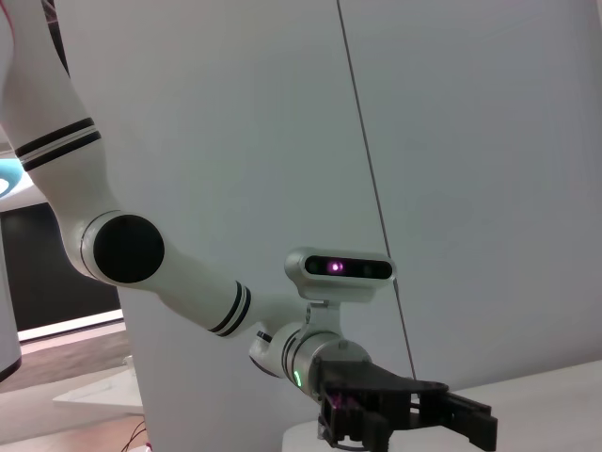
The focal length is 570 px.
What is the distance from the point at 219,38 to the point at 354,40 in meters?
0.185

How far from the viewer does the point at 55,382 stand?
3.455m

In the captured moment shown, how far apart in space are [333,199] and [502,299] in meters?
0.291

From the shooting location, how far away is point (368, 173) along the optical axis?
809mm

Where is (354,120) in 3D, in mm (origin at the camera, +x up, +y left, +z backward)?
(152, -66, -804)

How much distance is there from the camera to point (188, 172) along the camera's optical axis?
2.583 feet

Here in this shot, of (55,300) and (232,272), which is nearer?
(232,272)

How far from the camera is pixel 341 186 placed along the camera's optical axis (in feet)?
2.643

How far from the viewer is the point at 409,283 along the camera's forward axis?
0.822 meters

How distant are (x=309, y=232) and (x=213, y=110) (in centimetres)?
21.4

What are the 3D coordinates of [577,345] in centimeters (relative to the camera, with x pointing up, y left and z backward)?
(-17.5, -40.1, -85.5)

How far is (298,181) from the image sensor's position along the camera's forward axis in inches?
31.48

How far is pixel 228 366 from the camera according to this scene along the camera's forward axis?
802 millimetres

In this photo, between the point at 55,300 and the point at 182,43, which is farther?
the point at 55,300

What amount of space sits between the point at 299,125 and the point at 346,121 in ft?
0.219

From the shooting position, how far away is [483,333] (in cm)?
83.9

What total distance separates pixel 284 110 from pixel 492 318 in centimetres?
42.6

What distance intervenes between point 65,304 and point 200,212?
3906 mm

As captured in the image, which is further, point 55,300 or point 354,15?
point 55,300

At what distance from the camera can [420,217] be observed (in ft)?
2.689

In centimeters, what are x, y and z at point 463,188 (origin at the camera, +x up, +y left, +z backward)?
(5.6, -22.5, -82.4)
